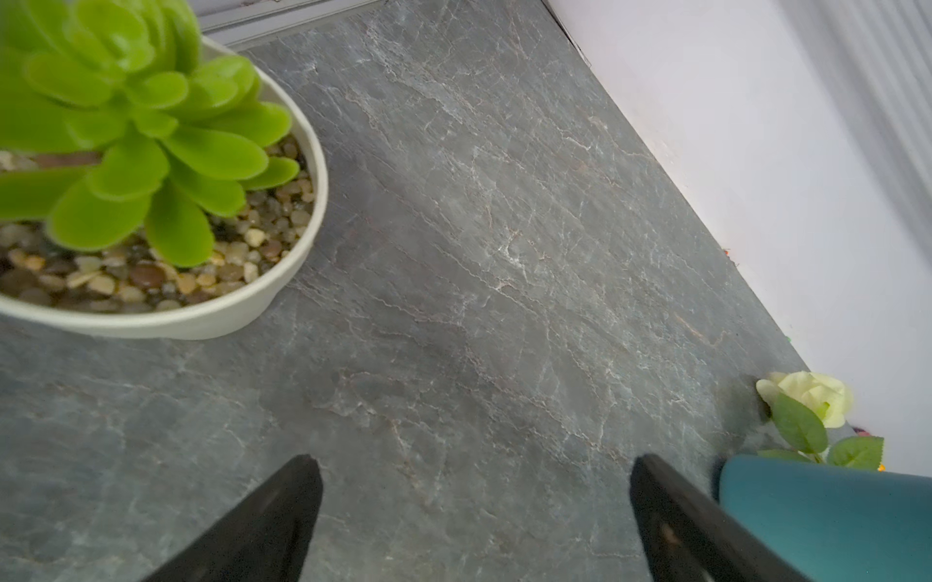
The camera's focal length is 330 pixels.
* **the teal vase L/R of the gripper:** Right.
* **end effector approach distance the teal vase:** 77 mm.
